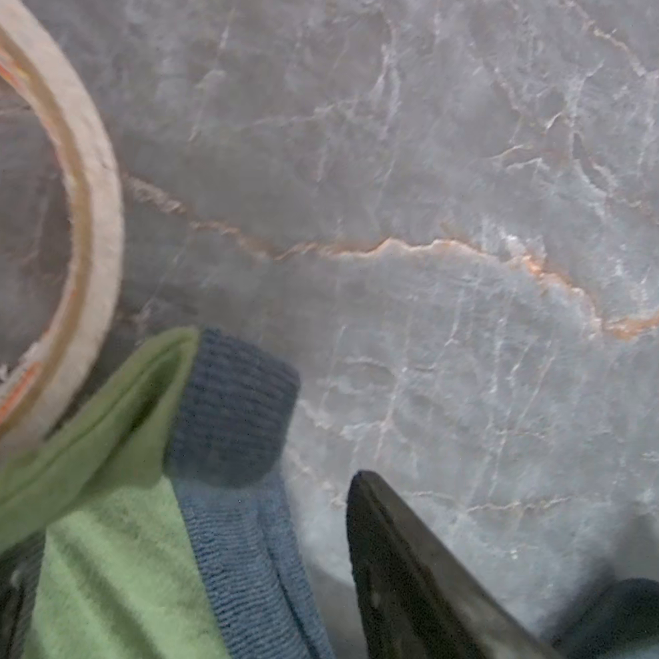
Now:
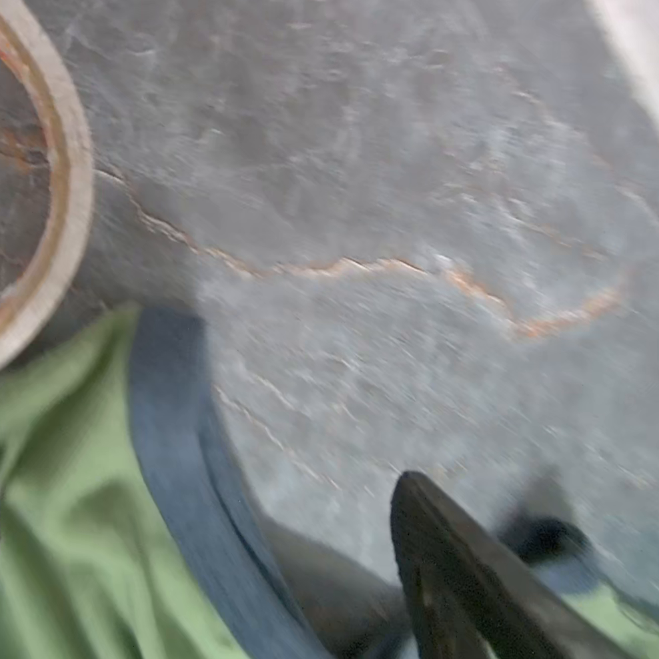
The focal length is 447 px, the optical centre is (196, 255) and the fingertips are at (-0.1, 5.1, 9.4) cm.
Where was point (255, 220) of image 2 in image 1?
[271, 186]
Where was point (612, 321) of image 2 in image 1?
out of view
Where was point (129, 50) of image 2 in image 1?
out of view
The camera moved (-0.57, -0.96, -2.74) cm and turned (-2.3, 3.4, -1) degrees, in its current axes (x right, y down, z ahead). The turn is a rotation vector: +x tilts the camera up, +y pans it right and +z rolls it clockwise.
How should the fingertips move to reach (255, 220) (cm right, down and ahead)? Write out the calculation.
In image 1: (271, 186)
Lens distortion: small
With the camera's turn undone = (271, 186) rotated by (2.3, -3.4, 1) degrees = (246, 169)
Disparity in y = 169 − 220 = -51 px
Pixels from centre = 169 − 255 = -86 px
Depth = (focal length × move down − pixels from centre × move ahead) ÷ disparity = (447 × (-0.96) − (-86) × (-2.74)) ÷ (-51) = (-429.12 − 235.64) ÷ (-51) = -664.76 ÷ (-51) = 13.0 cm
Right of the camera = (x − centre x) × depth ÷ focal length = (255 − 196) × 13.0 ÷ 447 = 1.7 cm
Down from the camera = (y − centre y) × depth ÷ focal length = (220 − 255) × 13.0 ÷ 447 = -1.0 cm
Offset = (right, down, depth) − fingertips = (1.7, -1.0, 13.0) − (-0.1, 5.1, 9.4) = (1.8, -6.1, 3.6) cm
Is that point where the fingertips would close? no
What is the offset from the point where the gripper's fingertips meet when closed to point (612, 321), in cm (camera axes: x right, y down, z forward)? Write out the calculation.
In image 1: out of view, so can't triangulate
Depth ≈ 20.8 cm
Right of the camera ≈ 19.4 cm
Down from the camera ≈ 2.9 cm
Offset = (right, down, depth) − fingertips = (19.4, 2.9, 20.8) − (-0.1, 5.1, 9.4) = (19.5, -2.2, 11.4) cm
Is that point where the fingertips would close? no
